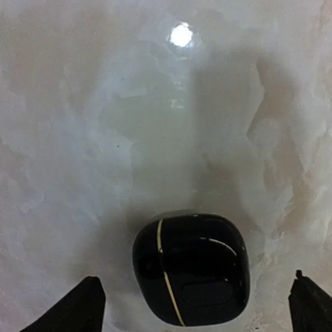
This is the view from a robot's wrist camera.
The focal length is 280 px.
- What do the fingertips have to move, sideways, up/down and forward/back, to reach the closed black charging case located at (191, 268), in mm?
- left: 2mm, up: 10mm and forward: 5mm
